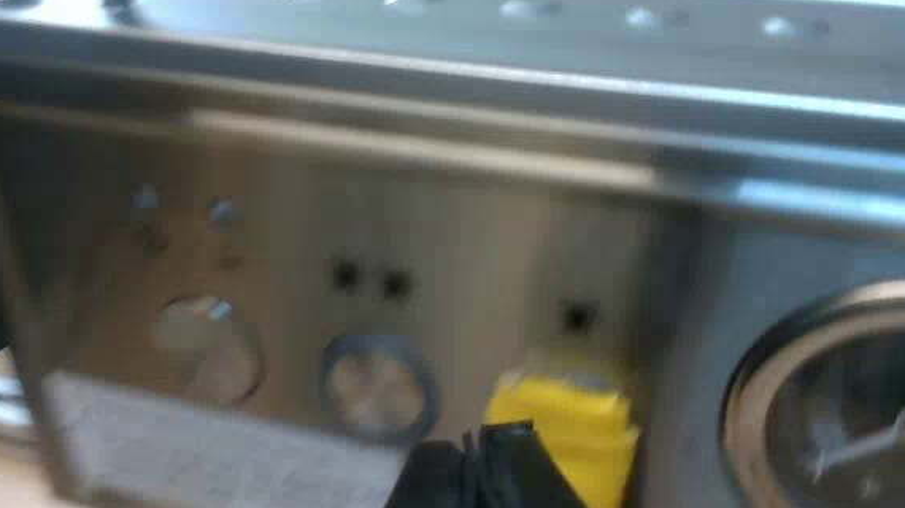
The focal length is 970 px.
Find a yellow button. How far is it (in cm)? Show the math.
Location: (567, 423)
Opposite edges: (517, 374), (631, 475)
Size in the image = sqrt((631 - 517)^2 + (475 - 374)^2) = 152 px
True size: about 2.2 cm
Distance from the camera = focal length * true size / size in the image = 970 * 2.2 / 152 = 14.0 cm
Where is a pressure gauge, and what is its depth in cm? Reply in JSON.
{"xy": [861, 438], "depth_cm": 12.7}
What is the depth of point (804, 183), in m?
0.11
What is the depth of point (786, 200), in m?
0.11
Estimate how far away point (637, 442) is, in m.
0.14
